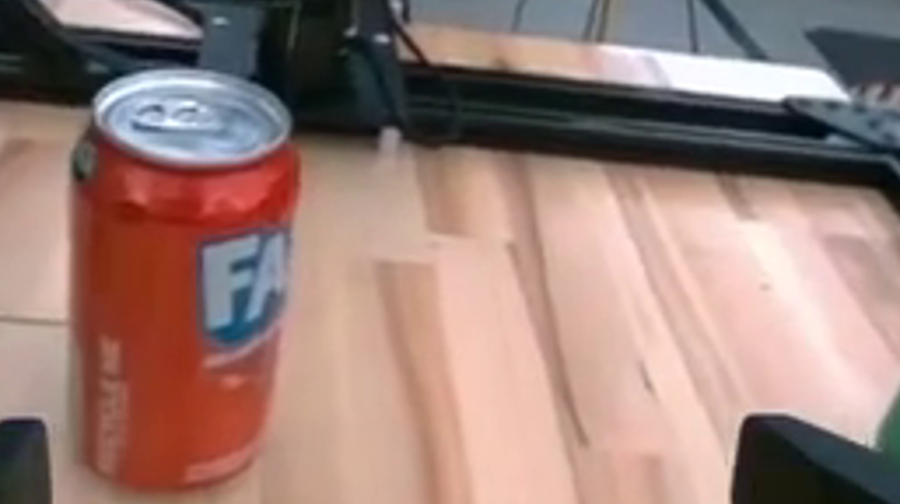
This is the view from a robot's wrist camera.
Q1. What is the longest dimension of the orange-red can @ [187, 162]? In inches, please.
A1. 4.9 inches.

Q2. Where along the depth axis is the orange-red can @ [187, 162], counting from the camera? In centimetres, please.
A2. 29.5 centimetres.

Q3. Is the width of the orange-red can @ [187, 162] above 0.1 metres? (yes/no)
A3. No.

